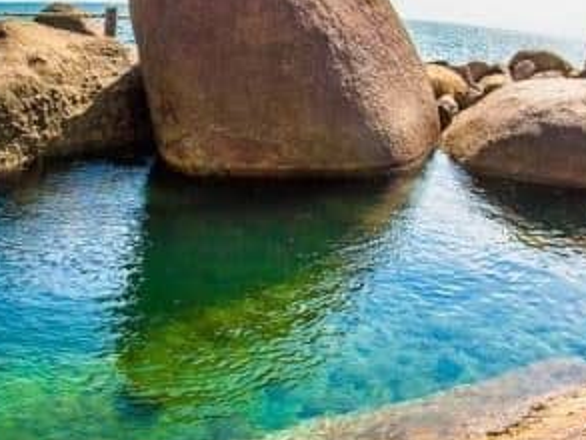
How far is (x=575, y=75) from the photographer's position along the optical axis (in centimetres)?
2113

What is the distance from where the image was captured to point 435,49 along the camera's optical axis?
3136 centimetres

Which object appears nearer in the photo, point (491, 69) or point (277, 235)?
point (277, 235)

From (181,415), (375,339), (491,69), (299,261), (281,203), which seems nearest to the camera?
(181,415)

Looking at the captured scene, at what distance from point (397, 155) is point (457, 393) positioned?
7123 millimetres

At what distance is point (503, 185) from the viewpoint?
1416 centimetres

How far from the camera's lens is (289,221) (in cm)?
1177

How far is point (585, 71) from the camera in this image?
67.5ft

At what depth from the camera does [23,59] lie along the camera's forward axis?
541 inches

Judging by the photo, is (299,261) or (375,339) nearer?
(375,339)

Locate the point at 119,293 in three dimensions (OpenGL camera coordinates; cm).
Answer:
(-188, -79, -905)

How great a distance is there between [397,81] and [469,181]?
2044 mm

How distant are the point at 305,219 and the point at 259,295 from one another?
273cm

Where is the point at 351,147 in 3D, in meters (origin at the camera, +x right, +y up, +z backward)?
(0.86, 1.16, -13.68)

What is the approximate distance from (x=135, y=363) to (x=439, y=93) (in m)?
12.9

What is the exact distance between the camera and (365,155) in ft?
45.3

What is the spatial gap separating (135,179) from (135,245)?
3.07 m

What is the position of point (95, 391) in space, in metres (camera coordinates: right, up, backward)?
(-1.67, -1.44, -7.11)

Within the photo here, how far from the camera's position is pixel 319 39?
44.0ft

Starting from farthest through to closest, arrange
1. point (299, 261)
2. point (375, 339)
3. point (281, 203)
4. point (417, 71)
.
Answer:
point (417, 71), point (281, 203), point (299, 261), point (375, 339)

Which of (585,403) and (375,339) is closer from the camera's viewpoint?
(585,403)

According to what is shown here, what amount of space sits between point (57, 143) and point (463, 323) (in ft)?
26.0

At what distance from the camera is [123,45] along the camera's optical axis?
51.9ft
